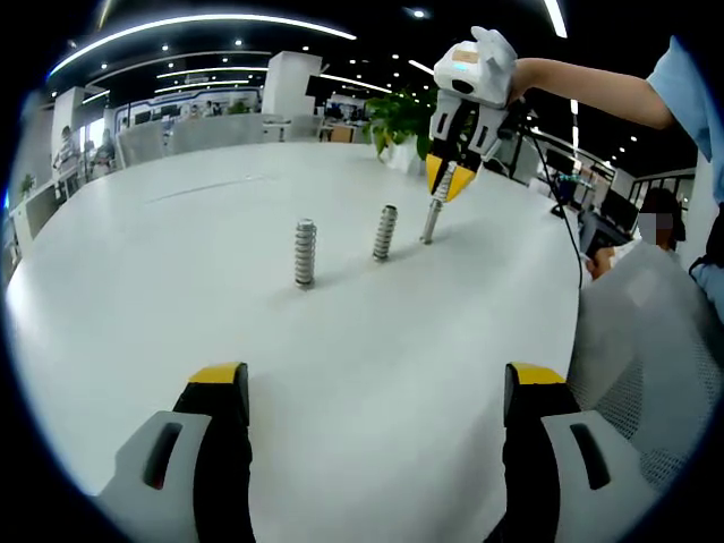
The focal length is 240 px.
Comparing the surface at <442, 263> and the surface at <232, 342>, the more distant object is the surface at <442, 263>.
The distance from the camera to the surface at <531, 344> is 177 millimetres.
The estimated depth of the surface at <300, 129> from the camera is 2792 millimetres.
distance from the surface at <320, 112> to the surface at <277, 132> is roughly 2088 millimetres
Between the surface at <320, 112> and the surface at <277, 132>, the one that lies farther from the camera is the surface at <320, 112>.
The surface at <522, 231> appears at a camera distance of 449 millimetres.
